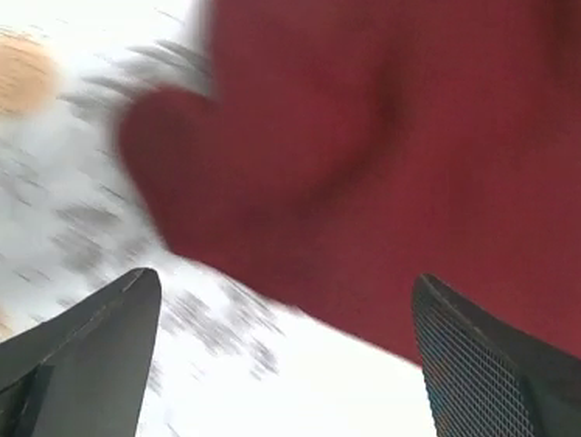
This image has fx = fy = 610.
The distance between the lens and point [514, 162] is 24.2 centimeters.
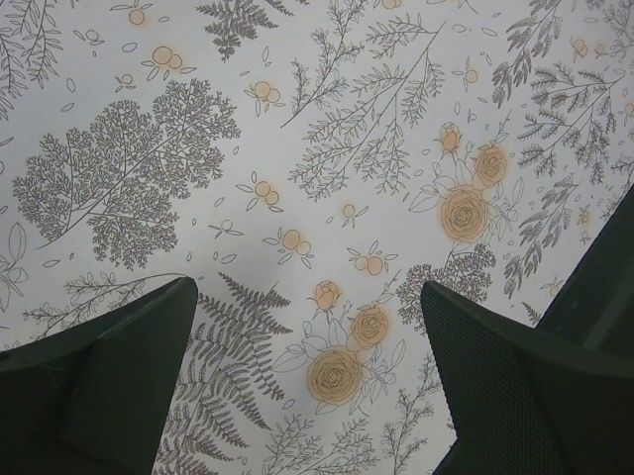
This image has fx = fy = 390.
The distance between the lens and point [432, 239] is 27.5 centimeters.
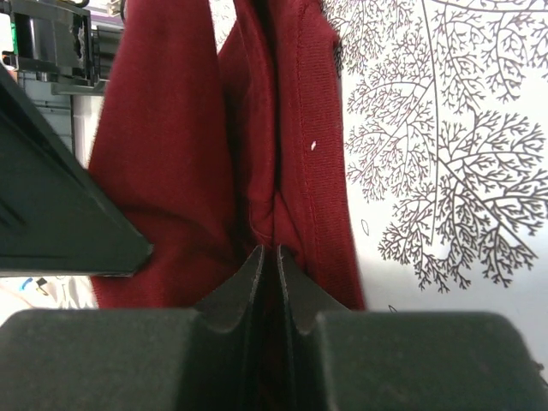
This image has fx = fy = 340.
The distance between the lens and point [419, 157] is 8.9 centimeters.
